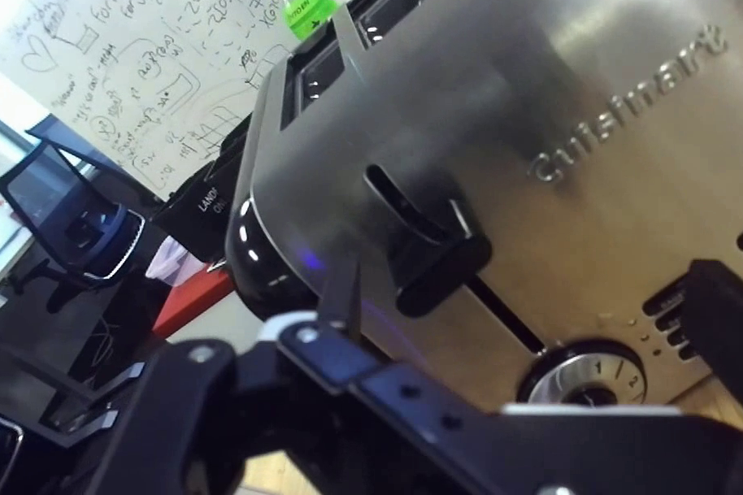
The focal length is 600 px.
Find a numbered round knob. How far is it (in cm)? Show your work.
Pixel: (584, 374)
Opposite edges: (529, 369), (645, 374)
Size in pixels = √((645 − 529)² + (374 − 369)²) = 116 px
Actual size ≈ 4.3 cm
Depth = focal length × actual size ÷ size in pixels = 600 × 4.3 ÷ 116 = 22.2 cm
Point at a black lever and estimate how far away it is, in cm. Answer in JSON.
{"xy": [441, 268], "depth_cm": 17.7}
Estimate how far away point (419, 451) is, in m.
0.081
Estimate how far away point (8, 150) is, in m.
3.103
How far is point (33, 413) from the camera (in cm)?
269.6
